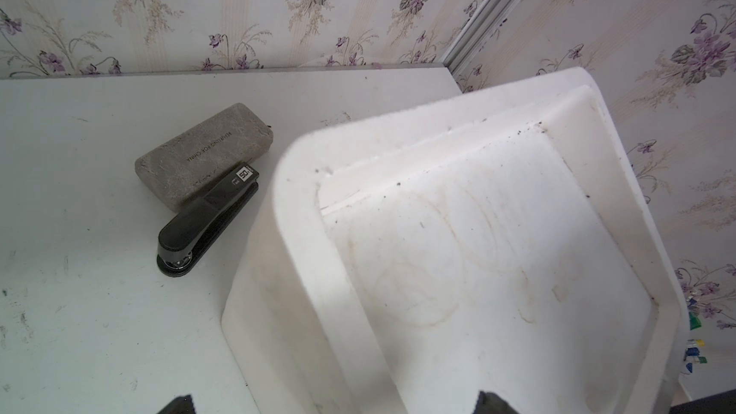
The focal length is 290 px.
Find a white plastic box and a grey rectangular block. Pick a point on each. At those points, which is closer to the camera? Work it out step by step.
White plastic box: pixel (455, 259), depth ≈ 15.1 cm
Grey rectangular block: pixel (183, 166), depth ≈ 33.1 cm
Compare the depths: 15.1 < 33.1
Closer to the camera: white plastic box
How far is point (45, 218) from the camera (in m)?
0.29
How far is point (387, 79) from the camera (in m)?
0.59
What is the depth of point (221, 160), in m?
0.35
